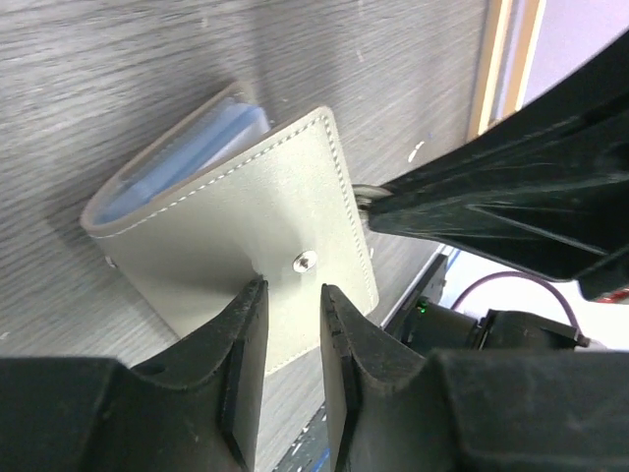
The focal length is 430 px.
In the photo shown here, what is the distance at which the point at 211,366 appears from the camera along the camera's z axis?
7.4 centimetres

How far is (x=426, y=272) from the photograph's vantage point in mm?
470

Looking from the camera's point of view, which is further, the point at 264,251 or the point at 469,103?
the point at 469,103

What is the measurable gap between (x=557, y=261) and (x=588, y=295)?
16 millimetres

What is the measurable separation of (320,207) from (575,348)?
0.32m

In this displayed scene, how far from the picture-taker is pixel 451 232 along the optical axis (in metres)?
0.16

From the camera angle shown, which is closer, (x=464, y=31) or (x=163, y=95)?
(x=163, y=95)

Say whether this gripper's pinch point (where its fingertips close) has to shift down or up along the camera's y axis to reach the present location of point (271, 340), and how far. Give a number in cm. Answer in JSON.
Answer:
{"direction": "down", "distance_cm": 2.4}

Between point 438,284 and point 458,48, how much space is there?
260 millimetres

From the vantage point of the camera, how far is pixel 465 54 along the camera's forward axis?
0.38 m

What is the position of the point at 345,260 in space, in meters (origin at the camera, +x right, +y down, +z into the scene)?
(0.012, 0.010, 0.169)

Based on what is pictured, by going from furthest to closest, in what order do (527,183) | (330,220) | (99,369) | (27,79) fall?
(330,220) → (527,183) → (27,79) → (99,369)

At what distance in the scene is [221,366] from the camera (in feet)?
0.24

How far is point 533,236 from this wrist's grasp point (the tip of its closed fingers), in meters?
0.09

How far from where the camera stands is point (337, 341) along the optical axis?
3.58 inches

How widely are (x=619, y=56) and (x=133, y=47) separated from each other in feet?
0.44

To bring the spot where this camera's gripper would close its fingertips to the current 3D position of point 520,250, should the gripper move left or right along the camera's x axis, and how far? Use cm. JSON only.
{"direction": "right", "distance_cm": 8.6}

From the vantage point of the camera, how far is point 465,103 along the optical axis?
0.42 meters

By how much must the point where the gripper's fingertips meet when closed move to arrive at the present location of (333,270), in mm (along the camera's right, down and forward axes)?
(16, -5, 19)

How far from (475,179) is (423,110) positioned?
0.21m

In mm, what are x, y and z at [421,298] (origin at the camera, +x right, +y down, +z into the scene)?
(111, 65, 449)

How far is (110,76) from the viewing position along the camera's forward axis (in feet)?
0.38

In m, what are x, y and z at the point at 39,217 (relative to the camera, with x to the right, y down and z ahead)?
(-0.073, -0.005, 0.109)

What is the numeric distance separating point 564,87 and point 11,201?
157 millimetres

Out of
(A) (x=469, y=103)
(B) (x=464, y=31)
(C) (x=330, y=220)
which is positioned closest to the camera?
(C) (x=330, y=220)

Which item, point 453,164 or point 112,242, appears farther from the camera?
point 453,164

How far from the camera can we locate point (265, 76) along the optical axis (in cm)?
16.9
